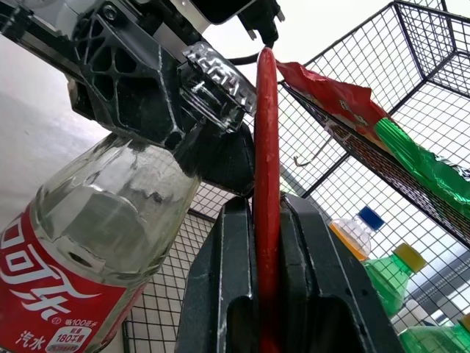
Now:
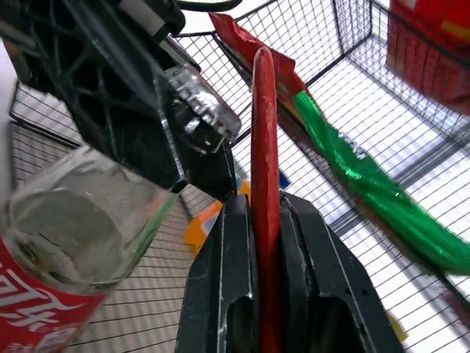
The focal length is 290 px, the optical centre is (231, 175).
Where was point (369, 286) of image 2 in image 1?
on the gripper
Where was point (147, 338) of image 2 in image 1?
out of view
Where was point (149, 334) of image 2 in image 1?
out of view
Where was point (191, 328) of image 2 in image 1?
on the gripper
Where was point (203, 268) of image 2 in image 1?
on the gripper
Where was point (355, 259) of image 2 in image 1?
on the gripper
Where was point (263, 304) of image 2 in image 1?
on the gripper
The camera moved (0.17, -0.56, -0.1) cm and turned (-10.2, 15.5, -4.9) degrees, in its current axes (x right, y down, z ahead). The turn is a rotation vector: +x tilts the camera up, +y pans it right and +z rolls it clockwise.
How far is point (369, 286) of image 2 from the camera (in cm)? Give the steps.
Match in image 1: it moves with the camera, so can't triangulate
Estimated depth ~ 6.0 cm
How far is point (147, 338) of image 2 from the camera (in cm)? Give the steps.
Match in image 1: out of view, so can't triangulate
Estimated depth ~ 22.8 cm
